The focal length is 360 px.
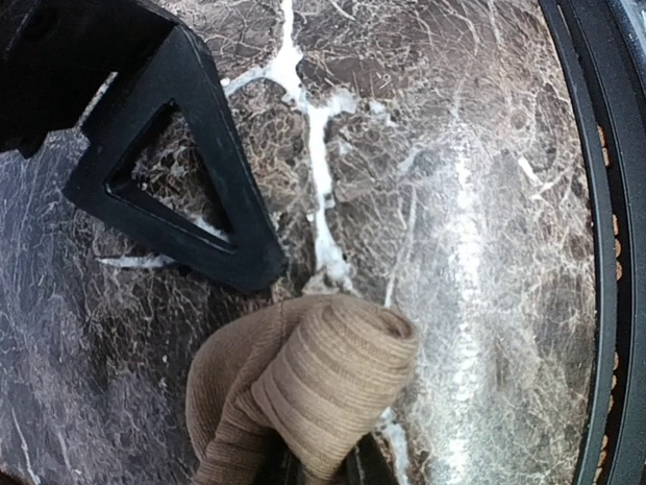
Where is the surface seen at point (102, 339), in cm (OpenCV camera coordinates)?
(-8.2, 3.6, 11.3)

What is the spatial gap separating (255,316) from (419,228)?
5.6 centimetres

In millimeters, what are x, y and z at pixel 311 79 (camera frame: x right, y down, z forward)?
(-4, -58, 118)

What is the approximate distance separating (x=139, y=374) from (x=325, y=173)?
3.76 inches

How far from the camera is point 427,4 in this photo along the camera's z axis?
11.9cm

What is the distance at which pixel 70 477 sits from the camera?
0.106 meters

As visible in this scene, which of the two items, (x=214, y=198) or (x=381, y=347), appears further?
(x=214, y=198)

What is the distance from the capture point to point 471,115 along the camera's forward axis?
11.1 centimetres

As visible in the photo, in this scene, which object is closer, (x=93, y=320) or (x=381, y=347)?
(x=381, y=347)

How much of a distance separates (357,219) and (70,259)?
4.44 inches

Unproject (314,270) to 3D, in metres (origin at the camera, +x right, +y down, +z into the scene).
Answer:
(-0.003, 0.009, 0.109)

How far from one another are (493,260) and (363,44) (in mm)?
89

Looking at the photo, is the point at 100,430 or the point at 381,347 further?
the point at 100,430

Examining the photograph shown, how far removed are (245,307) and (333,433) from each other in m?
0.053

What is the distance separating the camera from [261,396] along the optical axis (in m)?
0.078

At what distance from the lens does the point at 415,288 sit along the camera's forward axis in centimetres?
10.6

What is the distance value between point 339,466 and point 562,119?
0.135 metres

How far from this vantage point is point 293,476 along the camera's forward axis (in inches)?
2.62

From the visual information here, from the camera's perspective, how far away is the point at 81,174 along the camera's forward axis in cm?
9.4

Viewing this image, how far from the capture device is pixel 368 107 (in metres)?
0.115

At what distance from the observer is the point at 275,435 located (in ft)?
0.255
